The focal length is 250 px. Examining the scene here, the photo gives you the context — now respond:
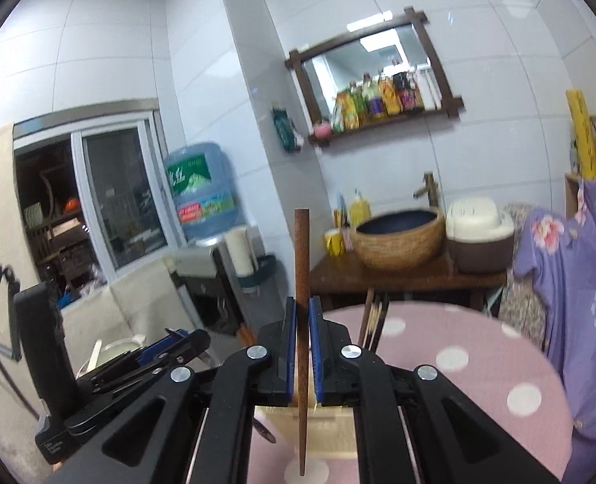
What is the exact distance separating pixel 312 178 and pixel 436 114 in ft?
2.22

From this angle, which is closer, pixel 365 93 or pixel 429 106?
pixel 429 106

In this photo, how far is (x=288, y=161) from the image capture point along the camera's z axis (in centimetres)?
104.7

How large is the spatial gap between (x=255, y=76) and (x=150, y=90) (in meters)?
0.60

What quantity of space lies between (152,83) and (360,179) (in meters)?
1.24

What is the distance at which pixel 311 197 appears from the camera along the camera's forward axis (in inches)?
46.00

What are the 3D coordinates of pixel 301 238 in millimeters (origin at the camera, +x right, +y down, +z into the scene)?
(2, -2, 116)

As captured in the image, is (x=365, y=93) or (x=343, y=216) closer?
(x=365, y=93)

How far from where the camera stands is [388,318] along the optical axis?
59.1 centimetres

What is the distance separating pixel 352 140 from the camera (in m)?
1.12

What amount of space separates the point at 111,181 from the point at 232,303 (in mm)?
792

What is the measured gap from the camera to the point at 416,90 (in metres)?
0.79

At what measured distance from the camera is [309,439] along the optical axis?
0.854ft

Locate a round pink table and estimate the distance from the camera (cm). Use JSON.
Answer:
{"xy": [462, 363], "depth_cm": 35.6}

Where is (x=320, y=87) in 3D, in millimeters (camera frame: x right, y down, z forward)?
(112, -799, 1098)

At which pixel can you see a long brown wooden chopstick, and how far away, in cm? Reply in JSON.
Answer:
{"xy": [302, 255], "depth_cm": 11.7}

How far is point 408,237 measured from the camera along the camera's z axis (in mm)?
735

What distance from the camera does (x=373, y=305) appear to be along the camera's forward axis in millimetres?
279
